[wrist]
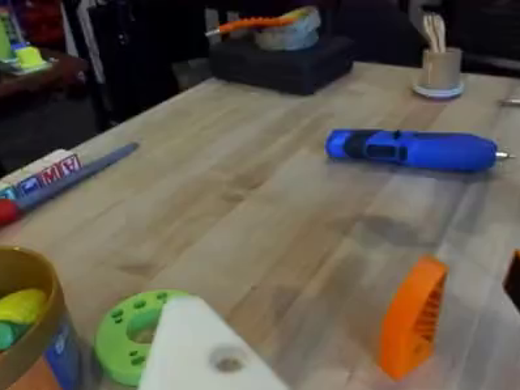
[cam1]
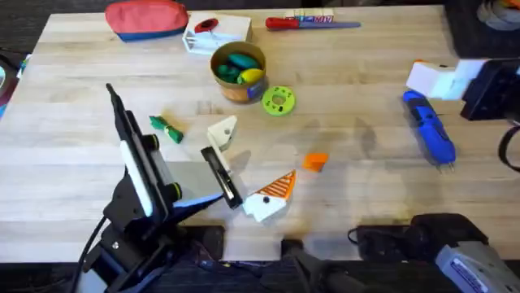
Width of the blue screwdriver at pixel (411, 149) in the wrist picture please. around 4.4 cm
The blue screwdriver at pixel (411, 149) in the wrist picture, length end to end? around 23.0 cm
